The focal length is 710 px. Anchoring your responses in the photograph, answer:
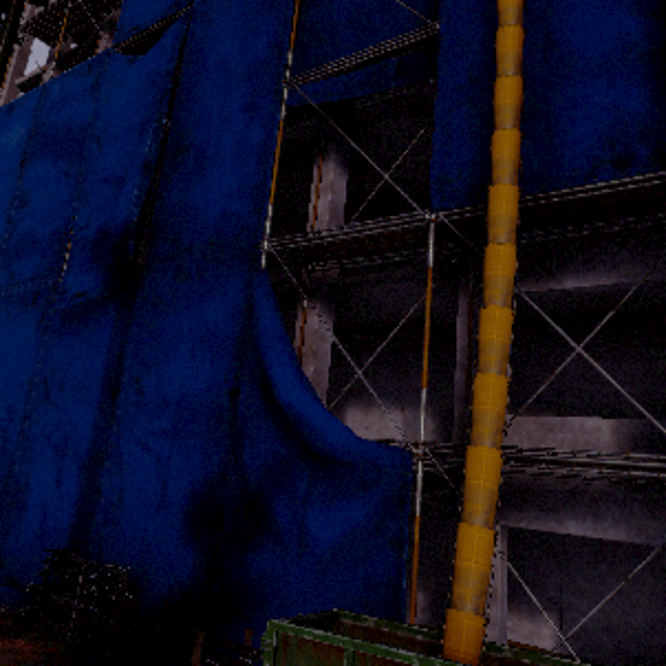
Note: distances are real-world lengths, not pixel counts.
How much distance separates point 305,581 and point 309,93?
10.0m

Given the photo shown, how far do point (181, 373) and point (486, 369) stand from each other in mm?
7573

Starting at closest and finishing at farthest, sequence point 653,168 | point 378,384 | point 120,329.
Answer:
point 653,168
point 120,329
point 378,384

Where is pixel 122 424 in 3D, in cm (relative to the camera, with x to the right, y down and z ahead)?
(-488, 206, 1624)

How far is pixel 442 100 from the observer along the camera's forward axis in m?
12.8

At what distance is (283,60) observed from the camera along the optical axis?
15881mm

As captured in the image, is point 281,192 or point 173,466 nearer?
point 173,466

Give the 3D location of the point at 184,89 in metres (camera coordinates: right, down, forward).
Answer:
(-4.03, -6.60, 18.14)

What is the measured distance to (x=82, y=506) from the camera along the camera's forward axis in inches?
645

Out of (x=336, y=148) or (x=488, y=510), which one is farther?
(x=336, y=148)

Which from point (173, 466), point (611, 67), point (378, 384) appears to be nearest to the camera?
point (611, 67)

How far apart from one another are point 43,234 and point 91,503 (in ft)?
29.7

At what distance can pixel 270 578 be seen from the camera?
12.5m

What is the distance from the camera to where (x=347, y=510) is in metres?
11.9

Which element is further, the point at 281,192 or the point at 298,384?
the point at 281,192

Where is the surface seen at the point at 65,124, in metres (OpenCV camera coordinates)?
(-8.87, -6.90, 21.99)

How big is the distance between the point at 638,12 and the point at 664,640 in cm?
1120

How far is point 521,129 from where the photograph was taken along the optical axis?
38.4 feet

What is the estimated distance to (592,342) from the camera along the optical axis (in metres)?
16.3

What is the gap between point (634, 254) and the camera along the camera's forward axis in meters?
12.1

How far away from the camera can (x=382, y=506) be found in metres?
11.7

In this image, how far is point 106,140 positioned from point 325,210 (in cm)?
757

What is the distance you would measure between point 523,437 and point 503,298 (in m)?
3.23
